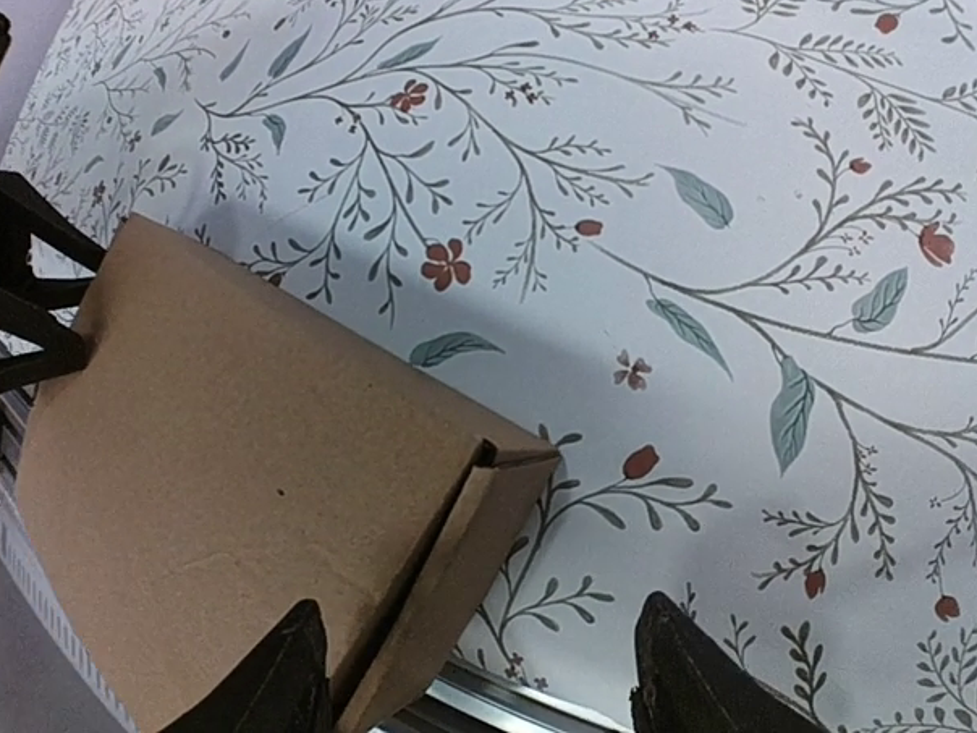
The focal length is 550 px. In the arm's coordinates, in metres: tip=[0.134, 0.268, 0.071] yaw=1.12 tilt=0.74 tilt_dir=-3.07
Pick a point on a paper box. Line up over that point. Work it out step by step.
Paper box: at (246, 460)
Going straight down, the gripper lands at: (569, 560)
Gap right in the picture ≈ -0.067 m
Gap up in the picture ≈ 0.030 m
Picture right, in the arm's axes = (cos(yaw), sin(yaw)) = (cos(1.12), sin(1.12)) = (0.436, 0.900)
Picture up, in the arm's axes = (-sin(yaw), cos(yaw)) = (-0.900, 0.436)
Move = gap right × picture right + gap up × picture up = -0.067 × (0.436, 0.900) + 0.030 × (-0.900, 0.436) = (-0.056, -0.047) m
Goal = tip + move = (0.134, 0.268) + (-0.056, -0.047) = (0.078, 0.221) m
Distance to move = √((-0.056)² + (-0.047)²) = 0.073 m
Lined up before the move (within 0.02 m)? 0.073 ≥ 0.02, so no
